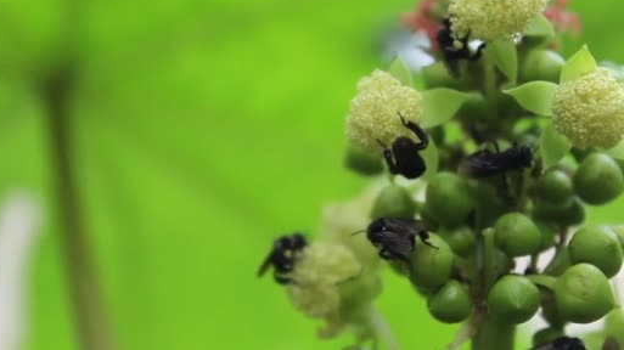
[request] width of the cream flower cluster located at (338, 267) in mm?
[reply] ~9mm.
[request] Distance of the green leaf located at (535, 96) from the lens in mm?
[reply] ~190mm.
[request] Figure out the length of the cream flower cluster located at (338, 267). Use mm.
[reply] ~17mm.
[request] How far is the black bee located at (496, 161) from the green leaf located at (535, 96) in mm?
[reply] ~8mm.
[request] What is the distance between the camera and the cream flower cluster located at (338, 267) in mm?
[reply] ~210mm.
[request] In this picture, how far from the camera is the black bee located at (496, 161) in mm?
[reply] ~188mm.
